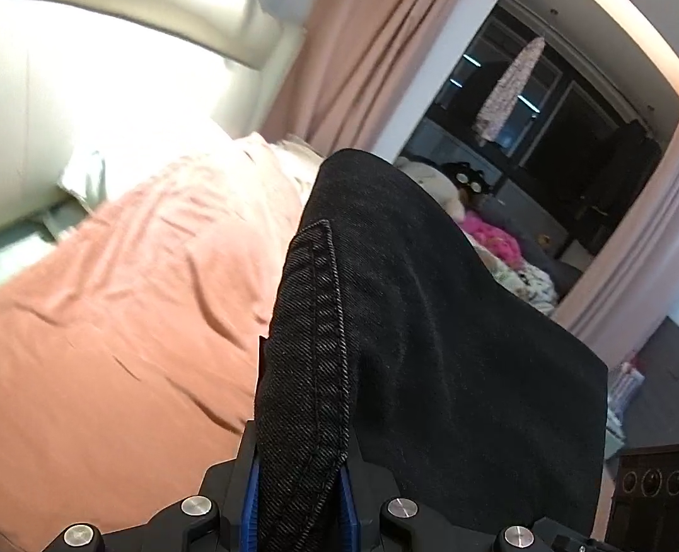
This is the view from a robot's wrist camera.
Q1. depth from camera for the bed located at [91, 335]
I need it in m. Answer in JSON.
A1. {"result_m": 0.42}

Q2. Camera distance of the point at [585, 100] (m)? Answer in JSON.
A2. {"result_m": 2.11}

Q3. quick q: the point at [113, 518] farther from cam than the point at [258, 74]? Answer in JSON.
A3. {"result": false}

